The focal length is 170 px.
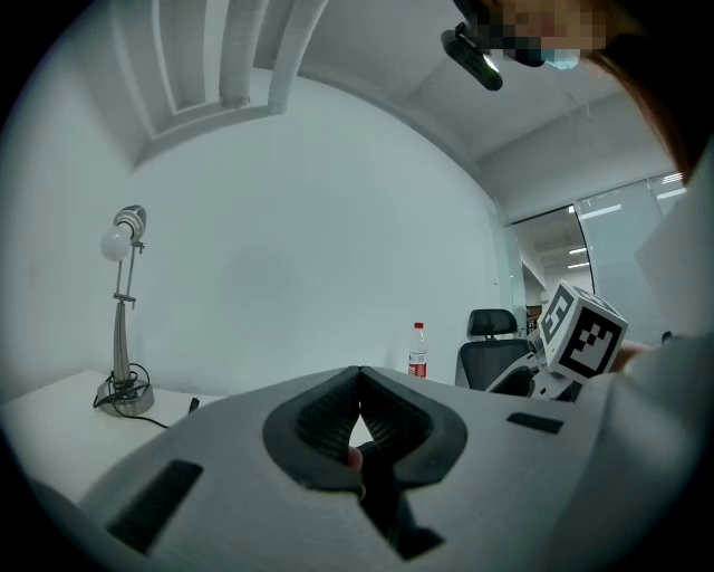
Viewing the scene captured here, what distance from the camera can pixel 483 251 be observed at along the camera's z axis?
3.918 ft

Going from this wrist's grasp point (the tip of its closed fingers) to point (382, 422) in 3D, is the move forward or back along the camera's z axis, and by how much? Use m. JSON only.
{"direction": "back", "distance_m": 0.033}

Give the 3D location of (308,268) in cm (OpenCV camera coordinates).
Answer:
(-15.8, -5.4, 52.6)

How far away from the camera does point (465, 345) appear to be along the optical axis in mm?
855

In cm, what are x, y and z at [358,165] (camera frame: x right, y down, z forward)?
(0.4, -55.5, 68.5)

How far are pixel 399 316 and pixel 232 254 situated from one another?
635mm

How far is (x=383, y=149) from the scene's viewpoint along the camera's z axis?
78.9 centimetres

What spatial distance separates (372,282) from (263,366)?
1.510ft

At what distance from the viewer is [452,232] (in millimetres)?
970

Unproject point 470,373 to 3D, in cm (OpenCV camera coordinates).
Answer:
(64.1, 50.4, 79.1)

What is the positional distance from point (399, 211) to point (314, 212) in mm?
423

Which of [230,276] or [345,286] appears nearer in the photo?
[230,276]

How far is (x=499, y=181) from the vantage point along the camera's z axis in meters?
1.819

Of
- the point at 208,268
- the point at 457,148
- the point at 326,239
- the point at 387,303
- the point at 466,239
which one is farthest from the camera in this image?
the point at 457,148

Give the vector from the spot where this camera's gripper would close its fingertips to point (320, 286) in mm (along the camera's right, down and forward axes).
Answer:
(-128, -50, 427)

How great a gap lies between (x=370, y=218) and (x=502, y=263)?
1627mm

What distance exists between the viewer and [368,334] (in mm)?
595

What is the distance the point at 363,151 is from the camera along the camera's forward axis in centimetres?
71.4

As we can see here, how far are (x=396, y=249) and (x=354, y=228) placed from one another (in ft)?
0.696

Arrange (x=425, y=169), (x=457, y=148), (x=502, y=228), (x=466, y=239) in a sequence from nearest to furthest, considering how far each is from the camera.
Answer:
(x=425, y=169) → (x=466, y=239) → (x=502, y=228) → (x=457, y=148)

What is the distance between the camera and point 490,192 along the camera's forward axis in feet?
6.394

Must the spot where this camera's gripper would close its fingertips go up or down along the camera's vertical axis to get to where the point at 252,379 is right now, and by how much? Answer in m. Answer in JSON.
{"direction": "down", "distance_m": 0.217}

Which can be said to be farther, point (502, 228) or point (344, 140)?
point (502, 228)

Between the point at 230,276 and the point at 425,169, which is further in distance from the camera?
the point at 425,169

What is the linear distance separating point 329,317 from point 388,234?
433mm

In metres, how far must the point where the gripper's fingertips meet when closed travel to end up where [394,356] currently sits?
0.593

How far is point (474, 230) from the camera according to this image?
3.825ft
